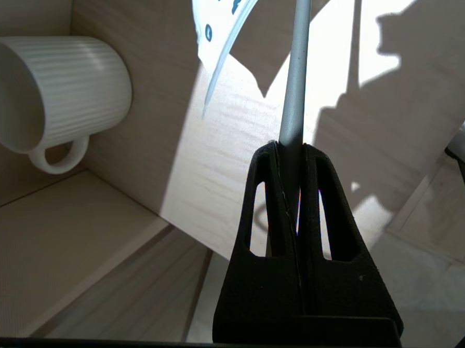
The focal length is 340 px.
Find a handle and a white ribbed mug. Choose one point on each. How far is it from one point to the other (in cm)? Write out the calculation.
Handle: pixel (57, 168), depth ~ 32.0 cm
White ribbed mug: pixel (50, 90), depth ~ 24.8 cm
Gap across the image ~ 6.9 cm
Depth gap = 32.0 - 24.8 = 7.2 cm
Total distance = sqrt(gap across the image**2 + depth gap**2) = sqrt(6.9**2 + 7.2**2) = 10.0 cm
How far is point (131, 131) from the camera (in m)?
0.35
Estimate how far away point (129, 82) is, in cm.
32.0
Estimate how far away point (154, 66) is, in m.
0.31
